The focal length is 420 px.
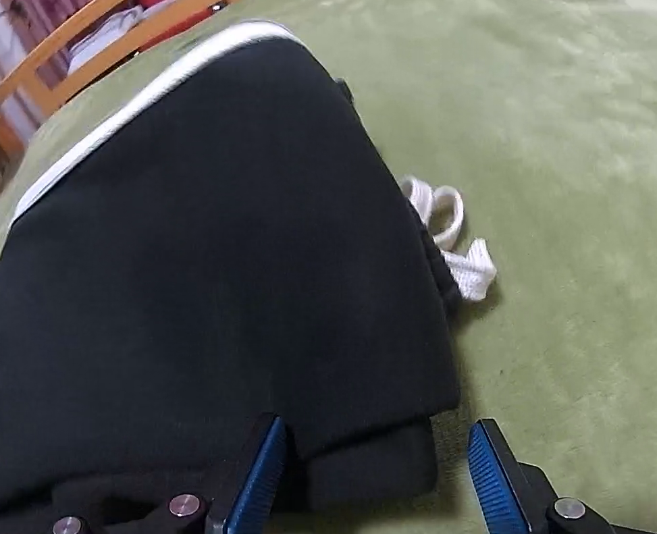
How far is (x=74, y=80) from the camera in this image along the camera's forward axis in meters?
0.994

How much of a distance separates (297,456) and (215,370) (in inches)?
1.71

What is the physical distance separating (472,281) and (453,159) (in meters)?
0.094

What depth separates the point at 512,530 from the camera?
0.065 meters

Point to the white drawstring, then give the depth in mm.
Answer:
(452, 238), 174 mm

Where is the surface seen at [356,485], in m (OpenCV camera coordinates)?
(0.007, 0.060, 0.103)

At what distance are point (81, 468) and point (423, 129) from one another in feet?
0.823

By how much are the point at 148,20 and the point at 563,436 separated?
1.259 meters

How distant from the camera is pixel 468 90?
263mm

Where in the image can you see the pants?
[208, 280]

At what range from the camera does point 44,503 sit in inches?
5.03

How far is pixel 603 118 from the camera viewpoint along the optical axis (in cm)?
19.9

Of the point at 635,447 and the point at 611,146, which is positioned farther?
the point at 611,146

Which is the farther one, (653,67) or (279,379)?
(653,67)

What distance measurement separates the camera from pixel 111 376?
0.145 m

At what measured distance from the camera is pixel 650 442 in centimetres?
9.4

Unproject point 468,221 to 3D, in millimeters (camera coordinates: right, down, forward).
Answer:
(63, -22, 181)

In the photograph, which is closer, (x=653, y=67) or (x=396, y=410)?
(x=396, y=410)

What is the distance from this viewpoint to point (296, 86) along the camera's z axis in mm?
183
